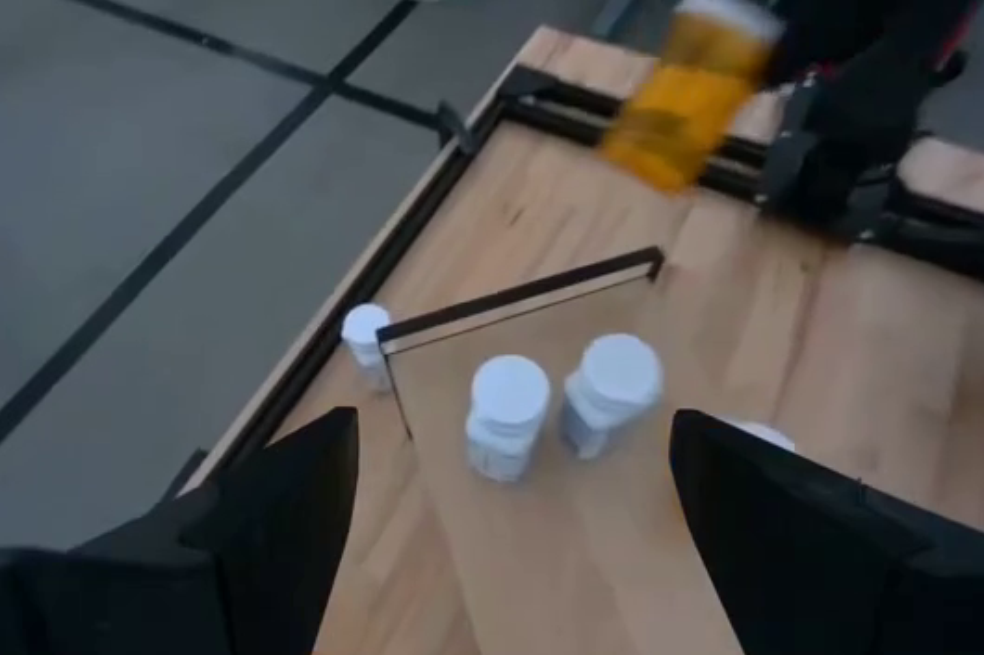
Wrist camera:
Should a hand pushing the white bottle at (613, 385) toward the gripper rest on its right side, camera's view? Yes
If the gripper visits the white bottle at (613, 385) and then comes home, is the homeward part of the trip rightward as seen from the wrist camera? No
